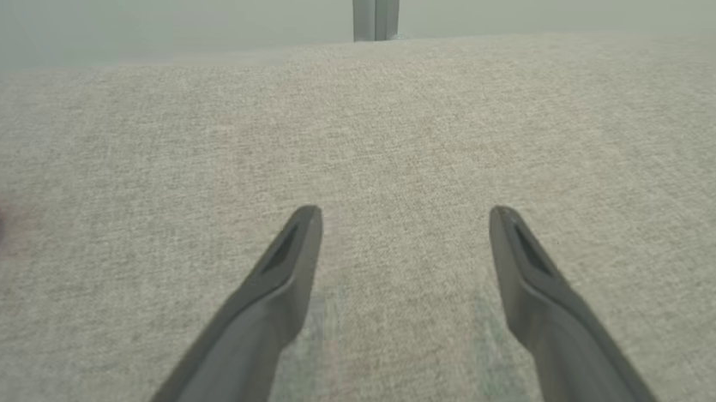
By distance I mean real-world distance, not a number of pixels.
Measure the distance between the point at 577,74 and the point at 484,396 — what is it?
8.17 inches

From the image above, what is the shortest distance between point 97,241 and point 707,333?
18.7 centimetres

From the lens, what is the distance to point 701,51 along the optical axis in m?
0.275

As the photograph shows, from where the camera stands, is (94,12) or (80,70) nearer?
(80,70)

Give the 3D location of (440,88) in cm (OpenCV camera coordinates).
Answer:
(4.4, -6.0, 22.0)

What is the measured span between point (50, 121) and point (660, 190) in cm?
26.5

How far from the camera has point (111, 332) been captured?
115 mm

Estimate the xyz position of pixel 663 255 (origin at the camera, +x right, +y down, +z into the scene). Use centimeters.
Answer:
(10.2, 1.8, 13.0)

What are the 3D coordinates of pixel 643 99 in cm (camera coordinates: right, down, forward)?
(15.4, -5.5, 21.0)

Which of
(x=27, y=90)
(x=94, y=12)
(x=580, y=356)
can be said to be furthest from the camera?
(x=94, y=12)

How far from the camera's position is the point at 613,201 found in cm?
15.0

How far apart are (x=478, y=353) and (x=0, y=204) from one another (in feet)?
0.553

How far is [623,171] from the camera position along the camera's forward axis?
16.3 cm

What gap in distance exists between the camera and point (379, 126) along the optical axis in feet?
0.619

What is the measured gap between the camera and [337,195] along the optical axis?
154mm

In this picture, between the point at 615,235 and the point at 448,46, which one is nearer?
the point at 615,235

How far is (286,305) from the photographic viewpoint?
0.260 ft

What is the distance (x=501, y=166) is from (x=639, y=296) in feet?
0.226

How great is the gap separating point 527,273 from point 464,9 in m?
0.629

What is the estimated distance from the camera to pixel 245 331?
0.234 feet

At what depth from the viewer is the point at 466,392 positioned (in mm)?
101

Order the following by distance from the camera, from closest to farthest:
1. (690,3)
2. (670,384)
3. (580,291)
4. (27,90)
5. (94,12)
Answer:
(670,384) < (580,291) < (27,90) < (94,12) < (690,3)

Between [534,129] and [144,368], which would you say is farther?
[534,129]
